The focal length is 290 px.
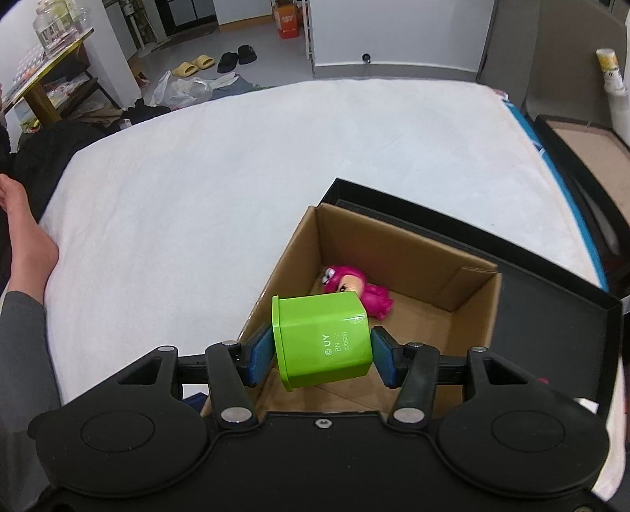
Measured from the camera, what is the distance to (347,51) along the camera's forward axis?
1.18 m

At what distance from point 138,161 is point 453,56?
1520mm

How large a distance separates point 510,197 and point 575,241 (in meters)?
0.12

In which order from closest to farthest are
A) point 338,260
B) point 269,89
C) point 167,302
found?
point 338,260, point 167,302, point 269,89

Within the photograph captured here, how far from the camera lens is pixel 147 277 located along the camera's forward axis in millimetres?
322

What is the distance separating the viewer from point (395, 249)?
0.22 m

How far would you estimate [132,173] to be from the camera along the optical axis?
0.42m

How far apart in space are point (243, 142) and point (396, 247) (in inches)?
12.71

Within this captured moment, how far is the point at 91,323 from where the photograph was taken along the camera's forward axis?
298mm

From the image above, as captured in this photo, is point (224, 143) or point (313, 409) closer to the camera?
point (313, 409)

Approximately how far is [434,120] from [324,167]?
0.21 m

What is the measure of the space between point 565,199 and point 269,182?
44.4 centimetres

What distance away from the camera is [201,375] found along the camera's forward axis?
87 mm

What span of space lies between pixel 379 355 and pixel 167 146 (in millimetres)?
505

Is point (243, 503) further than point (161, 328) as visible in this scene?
No

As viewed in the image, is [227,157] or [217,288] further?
[227,157]

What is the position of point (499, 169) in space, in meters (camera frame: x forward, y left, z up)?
(0.363, -0.258, 0.135)

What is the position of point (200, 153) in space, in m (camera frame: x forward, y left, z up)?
(0.420, 0.198, 0.173)

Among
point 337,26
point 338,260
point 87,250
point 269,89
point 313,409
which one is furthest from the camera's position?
point 337,26

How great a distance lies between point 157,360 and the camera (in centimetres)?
7.6

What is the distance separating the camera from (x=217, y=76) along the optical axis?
4.554 ft

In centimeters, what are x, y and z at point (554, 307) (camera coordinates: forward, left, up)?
(26.3, -26.9, -5.3)

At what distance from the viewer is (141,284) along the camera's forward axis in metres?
0.32
